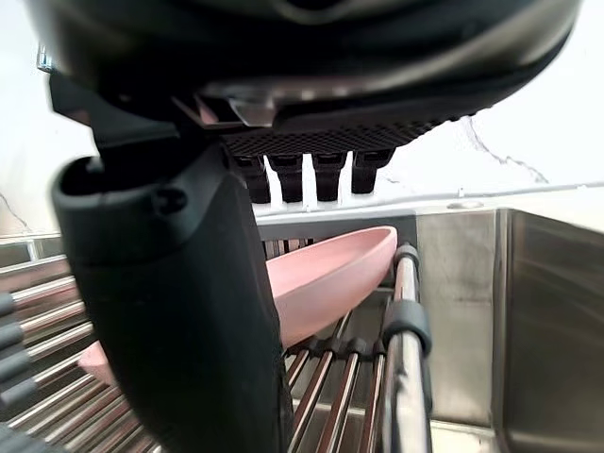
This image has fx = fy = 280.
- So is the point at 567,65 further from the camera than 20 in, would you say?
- no
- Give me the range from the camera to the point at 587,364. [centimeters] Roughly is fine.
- around 15 cm
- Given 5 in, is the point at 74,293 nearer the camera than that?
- no
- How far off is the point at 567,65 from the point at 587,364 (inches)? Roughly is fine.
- around 13 in
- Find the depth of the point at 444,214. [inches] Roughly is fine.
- around 9 in
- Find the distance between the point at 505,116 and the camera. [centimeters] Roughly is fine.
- around 32 cm
